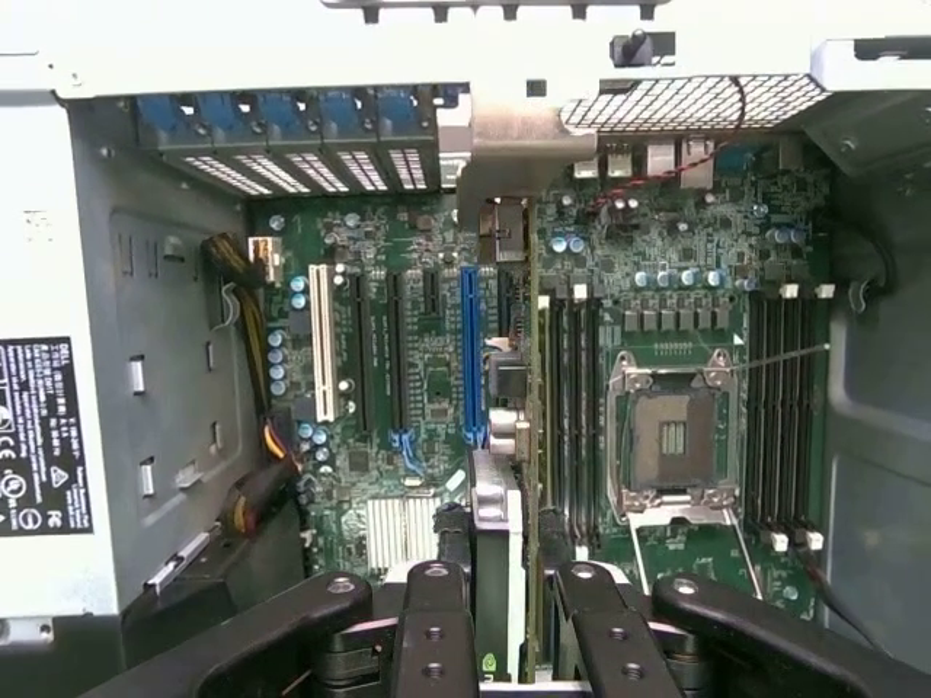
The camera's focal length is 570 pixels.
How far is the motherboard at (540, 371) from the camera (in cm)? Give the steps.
Actual size ≈ 31.9 cm
Opposite edges: (269, 360), (824, 384)
Apparent size = √((824 − 269)² + (384 − 360)²) = 556 px
Distance = focal length × actual size / apparent size = 570 × 31.9 / 556 = 32.7 cm
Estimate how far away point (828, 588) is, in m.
0.326
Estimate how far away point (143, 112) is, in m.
0.195
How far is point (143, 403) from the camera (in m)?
0.210
